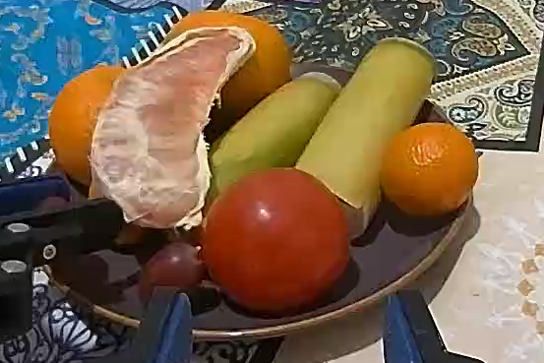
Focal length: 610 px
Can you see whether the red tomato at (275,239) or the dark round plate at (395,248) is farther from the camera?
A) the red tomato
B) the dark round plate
B) the dark round plate
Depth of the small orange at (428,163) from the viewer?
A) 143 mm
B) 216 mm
B) 216 mm
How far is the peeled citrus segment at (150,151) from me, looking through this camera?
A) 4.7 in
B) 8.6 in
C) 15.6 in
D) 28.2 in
B) 8.6 in
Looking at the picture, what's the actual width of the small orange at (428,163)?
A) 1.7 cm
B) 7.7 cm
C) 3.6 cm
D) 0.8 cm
C) 3.6 cm
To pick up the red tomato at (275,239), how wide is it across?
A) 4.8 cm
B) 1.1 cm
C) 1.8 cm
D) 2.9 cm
A) 4.8 cm
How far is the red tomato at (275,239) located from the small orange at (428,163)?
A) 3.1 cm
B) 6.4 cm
B) 6.4 cm
